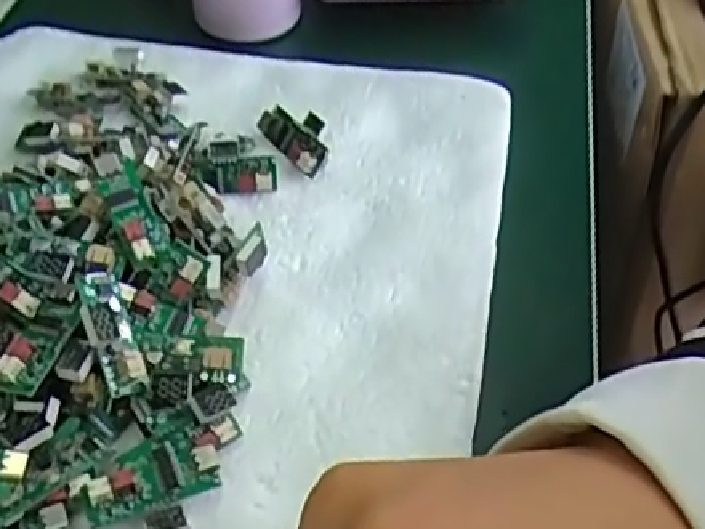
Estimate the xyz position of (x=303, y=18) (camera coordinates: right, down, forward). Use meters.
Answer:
(-0.025, -0.125, 0.453)

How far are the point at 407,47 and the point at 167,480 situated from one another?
10.71 inches

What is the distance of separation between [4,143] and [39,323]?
139 mm

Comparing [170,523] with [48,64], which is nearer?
[170,523]

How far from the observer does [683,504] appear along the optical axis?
0.194m

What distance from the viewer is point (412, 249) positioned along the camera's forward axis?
0.337 metres

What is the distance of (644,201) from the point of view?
473 millimetres

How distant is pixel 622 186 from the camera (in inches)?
19.67

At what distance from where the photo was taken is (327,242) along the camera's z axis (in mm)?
338

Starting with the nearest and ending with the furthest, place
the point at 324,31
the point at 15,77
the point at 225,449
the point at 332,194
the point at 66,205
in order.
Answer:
the point at 225,449 → the point at 66,205 → the point at 332,194 → the point at 15,77 → the point at 324,31

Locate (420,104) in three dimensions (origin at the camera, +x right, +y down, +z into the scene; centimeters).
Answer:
(3.0, -7.0, 39.4)

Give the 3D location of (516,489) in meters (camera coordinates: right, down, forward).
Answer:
(0.033, 0.046, 0.183)

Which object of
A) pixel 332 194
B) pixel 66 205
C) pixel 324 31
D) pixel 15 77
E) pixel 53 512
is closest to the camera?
pixel 53 512

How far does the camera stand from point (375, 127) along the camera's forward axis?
1.261 ft

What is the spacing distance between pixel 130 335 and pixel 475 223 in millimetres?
141

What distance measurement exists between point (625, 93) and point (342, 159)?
0.682 feet

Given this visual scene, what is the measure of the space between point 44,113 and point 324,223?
13.7 centimetres

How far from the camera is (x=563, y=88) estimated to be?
43.2 centimetres

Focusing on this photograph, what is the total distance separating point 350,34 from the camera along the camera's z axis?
0.452 meters

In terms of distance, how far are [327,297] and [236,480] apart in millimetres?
78

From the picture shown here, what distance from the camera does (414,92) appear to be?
400 mm

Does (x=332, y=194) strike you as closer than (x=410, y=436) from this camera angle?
No
